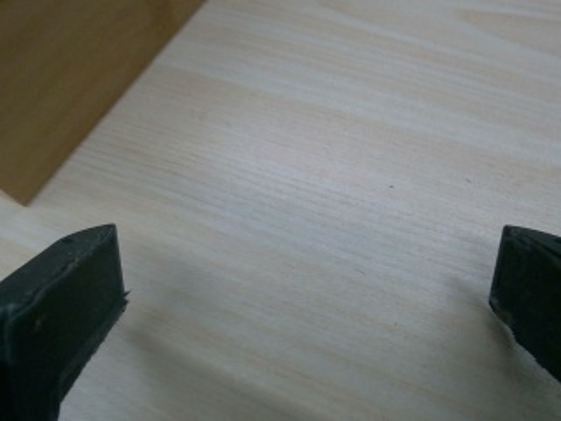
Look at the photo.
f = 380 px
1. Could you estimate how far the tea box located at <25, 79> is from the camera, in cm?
around 10.3 cm
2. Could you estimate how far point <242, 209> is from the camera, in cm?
around 11.5 cm
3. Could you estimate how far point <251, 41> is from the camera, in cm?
around 15.0 cm
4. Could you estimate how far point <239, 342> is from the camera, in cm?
around 9.8 cm
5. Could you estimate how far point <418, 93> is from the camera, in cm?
around 13.5 cm
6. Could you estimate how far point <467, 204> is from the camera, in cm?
around 11.4 cm
